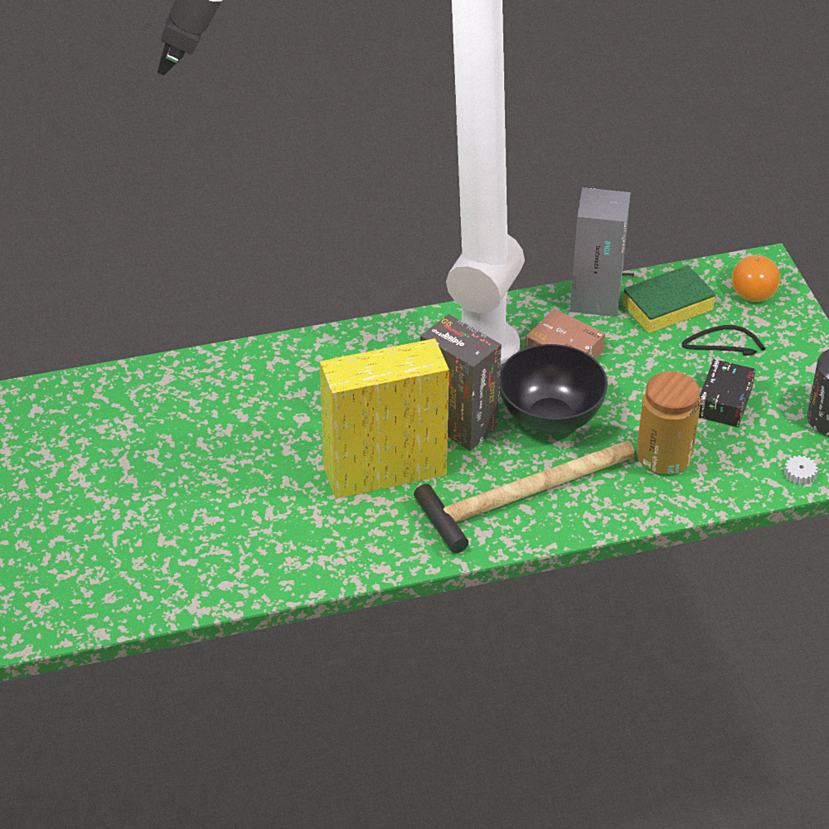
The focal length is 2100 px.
Question: Camera distance of the surface at x=468, y=7, in metres? Answer in JSON.
Answer: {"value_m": 2.60}

Question: Distance from the box at pixel x=385, y=417 to the surface at x=468, y=7, in metres? Answer in JSON.
Answer: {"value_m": 0.54}

Question: is the camera less than 1.2m away from the box at pixel x=385, y=417
Answer in JSON.
Answer: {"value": false}

Question: From this vantage point, how far off is the surface at x=802, y=482, in metres? Answer in JSON.
Answer: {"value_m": 2.86}

Question: What's the depth to the surface at x=788, y=476, in metres? Answer in JSON.
Answer: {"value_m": 2.87}

Question: Estimate the camera's range to the surface at x=165, y=385. [metres] Answer in JSON.
Answer: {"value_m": 2.99}

Question: Say the depth of the surface at x=484, y=326. [metres] Answer in JSON.
Answer: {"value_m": 2.96}

